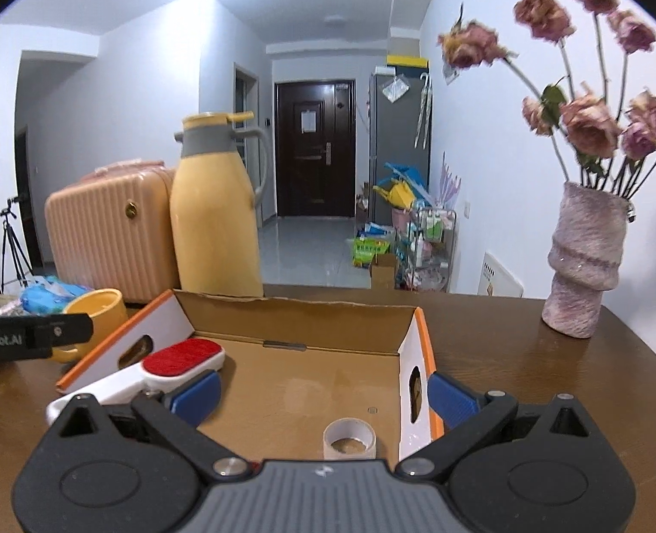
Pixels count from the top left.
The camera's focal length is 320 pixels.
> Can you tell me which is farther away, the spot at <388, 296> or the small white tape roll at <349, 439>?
the spot at <388, 296>
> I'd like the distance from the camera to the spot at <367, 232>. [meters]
roughly 2.924 meters
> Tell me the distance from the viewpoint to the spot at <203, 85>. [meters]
roughly 2.382 meters
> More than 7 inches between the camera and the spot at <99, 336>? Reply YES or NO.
YES
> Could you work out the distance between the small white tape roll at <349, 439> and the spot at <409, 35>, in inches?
roughly 152.9 inches
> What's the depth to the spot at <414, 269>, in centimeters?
roughly 207.1 centimeters
